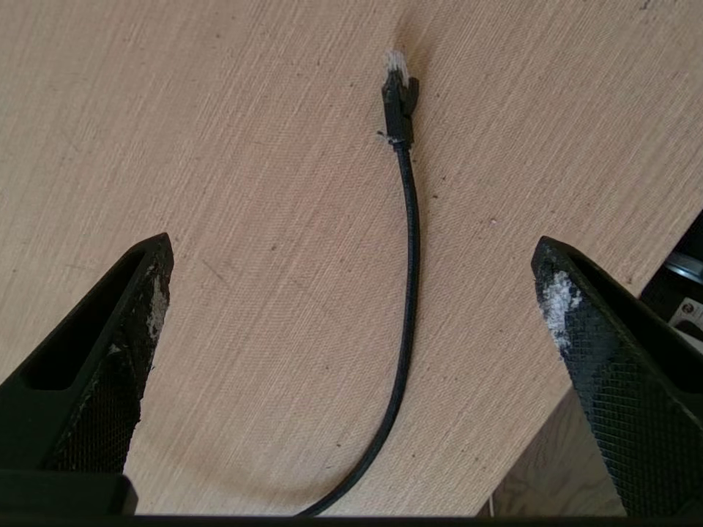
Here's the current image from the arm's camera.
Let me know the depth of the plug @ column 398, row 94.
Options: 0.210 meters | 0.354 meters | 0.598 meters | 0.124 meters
0.210 meters
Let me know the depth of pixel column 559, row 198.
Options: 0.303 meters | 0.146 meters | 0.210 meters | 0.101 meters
0.210 meters
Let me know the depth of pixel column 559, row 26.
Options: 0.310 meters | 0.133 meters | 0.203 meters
0.203 meters
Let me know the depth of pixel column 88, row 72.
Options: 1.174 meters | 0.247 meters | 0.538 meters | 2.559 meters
0.247 meters
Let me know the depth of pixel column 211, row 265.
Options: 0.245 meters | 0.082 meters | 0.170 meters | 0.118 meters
0.245 meters
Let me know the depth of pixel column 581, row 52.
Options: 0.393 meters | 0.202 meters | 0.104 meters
0.202 meters
